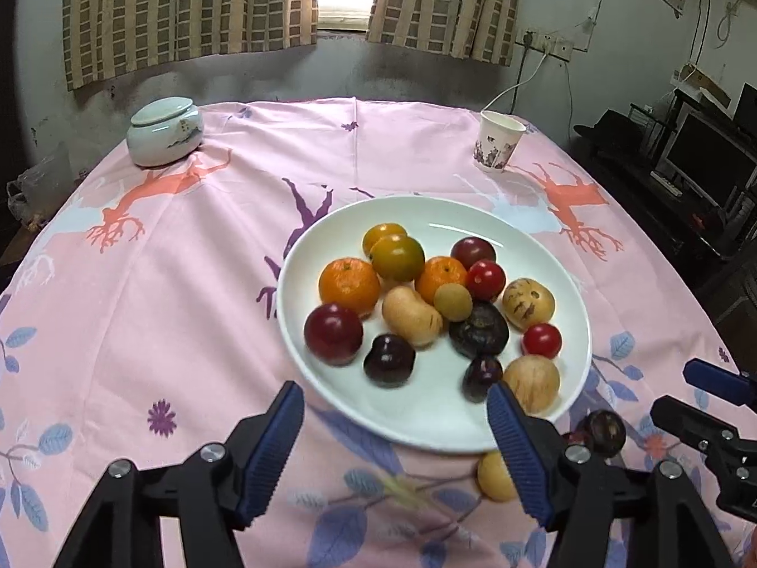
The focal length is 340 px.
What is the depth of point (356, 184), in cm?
41.4
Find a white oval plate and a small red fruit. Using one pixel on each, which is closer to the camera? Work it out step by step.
White oval plate: pixel (429, 414), depth ≈ 22.0 cm
Small red fruit: pixel (485, 281), depth ≈ 25.0 cm
Depths: 22.0 < 25.0
Answer: white oval plate
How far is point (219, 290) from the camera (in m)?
0.272
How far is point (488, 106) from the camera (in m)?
1.049
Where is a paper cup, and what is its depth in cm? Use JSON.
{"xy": [500, 132], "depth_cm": 43.5}
